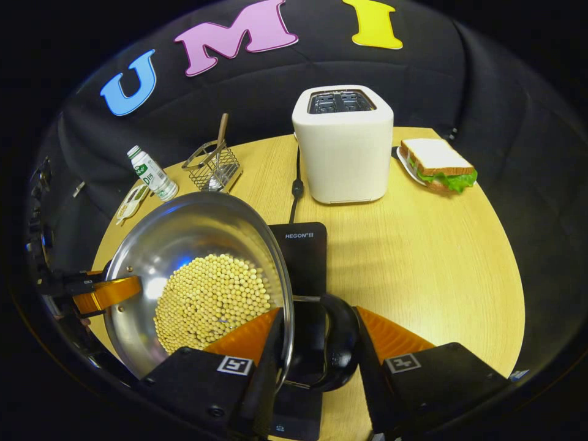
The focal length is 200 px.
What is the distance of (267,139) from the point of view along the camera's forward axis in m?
0.536

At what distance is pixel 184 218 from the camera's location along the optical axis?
0.215 metres

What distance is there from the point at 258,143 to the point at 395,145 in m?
0.378

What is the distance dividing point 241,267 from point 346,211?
18.4 cm

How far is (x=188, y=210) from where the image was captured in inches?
8.17

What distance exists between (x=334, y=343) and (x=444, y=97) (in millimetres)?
862

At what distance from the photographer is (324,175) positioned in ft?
0.819

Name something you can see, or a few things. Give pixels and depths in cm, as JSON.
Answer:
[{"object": "induction cooktop", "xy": [303, 251], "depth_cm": 22.0}]

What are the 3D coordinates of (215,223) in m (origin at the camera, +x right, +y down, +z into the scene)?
(-0.088, 0.003, 0.208)

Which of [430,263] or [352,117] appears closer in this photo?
[352,117]

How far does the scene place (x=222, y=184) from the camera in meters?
0.389

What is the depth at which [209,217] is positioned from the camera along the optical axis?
207mm

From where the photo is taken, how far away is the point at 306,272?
20.3 cm

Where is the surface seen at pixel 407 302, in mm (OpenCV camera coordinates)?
(133, 111, 187)

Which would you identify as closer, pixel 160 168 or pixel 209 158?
pixel 209 158

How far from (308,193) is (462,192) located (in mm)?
286

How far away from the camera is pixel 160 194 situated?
0.457 m

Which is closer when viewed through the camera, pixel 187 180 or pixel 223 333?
pixel 223 333
